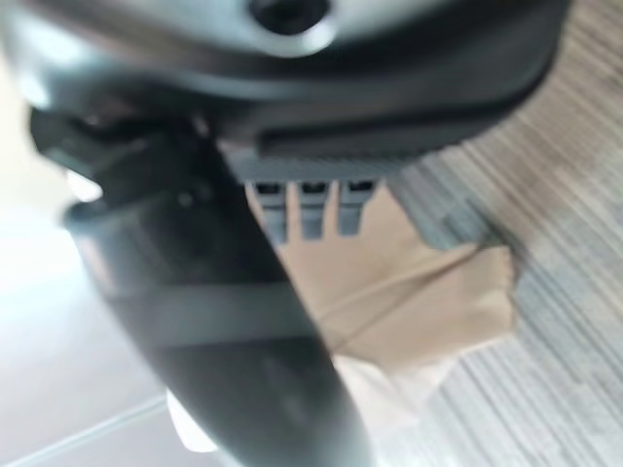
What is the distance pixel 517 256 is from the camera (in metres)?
0.562

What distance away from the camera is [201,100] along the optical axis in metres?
0.052

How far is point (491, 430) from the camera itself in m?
0.647

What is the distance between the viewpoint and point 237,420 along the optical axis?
65 millimetres

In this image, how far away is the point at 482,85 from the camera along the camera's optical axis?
5.1 centimetres

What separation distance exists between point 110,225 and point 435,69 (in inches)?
2.50

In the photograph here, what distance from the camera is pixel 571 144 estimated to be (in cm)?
49.3

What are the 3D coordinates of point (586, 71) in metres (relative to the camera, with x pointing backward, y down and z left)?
(-0.478, -0.286, -0.458)

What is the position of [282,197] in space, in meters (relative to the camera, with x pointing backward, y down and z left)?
(-0.134, -0.021, 0.013)

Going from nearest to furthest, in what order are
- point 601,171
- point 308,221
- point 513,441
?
point 308,221 < point 601,171 < point 513,441

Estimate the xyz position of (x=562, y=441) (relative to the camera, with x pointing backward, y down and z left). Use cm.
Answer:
(-55.9, 38.3, -48.7)

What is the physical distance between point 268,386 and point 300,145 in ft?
0.171

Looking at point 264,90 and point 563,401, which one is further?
point 563,401

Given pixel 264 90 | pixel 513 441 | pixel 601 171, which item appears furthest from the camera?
pixel 513 441

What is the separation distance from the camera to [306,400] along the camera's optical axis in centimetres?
6.8

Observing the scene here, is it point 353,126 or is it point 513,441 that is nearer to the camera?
point 353,126

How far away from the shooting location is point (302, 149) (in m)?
0.062

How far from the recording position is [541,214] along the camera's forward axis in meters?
0.528

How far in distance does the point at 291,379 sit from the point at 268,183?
78 mm

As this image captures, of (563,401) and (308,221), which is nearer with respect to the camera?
(308,221)

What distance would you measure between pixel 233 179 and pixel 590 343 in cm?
70.4

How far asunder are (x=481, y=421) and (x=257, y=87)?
840 mm

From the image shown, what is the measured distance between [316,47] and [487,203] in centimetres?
63.7
